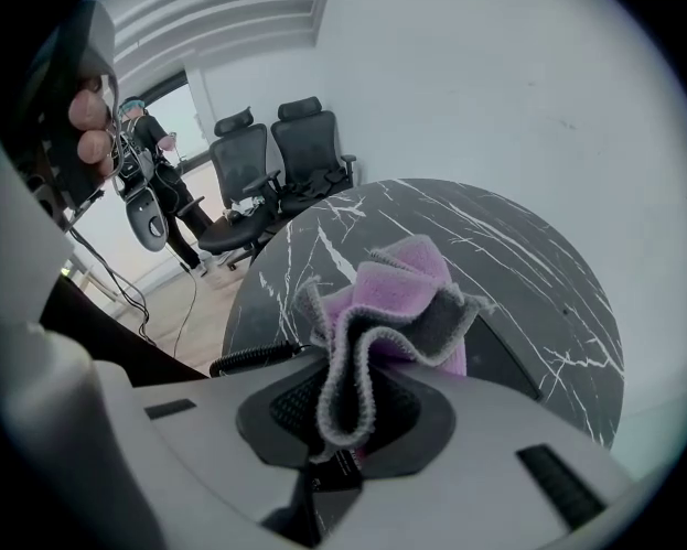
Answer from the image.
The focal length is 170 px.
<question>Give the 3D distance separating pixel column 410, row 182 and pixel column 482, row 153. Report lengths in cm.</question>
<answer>about 29.4 cm</answer>
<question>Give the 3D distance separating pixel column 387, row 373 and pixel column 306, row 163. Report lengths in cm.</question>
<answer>about 149.2 cm</answer>
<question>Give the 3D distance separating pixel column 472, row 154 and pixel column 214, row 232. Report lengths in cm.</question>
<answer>about 145.4 cm</answer>
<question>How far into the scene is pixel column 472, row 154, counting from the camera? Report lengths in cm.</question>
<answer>about 41.3 cm</answer>
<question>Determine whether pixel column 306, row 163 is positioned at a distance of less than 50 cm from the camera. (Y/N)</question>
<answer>N</answer>
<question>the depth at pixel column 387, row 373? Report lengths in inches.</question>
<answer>about 2.9 in</answer>
